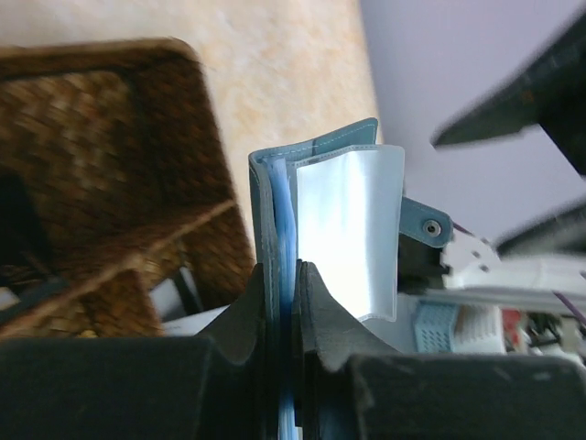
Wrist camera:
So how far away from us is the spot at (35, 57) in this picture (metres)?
0.179
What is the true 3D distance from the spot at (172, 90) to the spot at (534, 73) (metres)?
0.216
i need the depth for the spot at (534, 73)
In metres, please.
0.177
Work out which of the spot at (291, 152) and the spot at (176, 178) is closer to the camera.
spot at (291, 152)
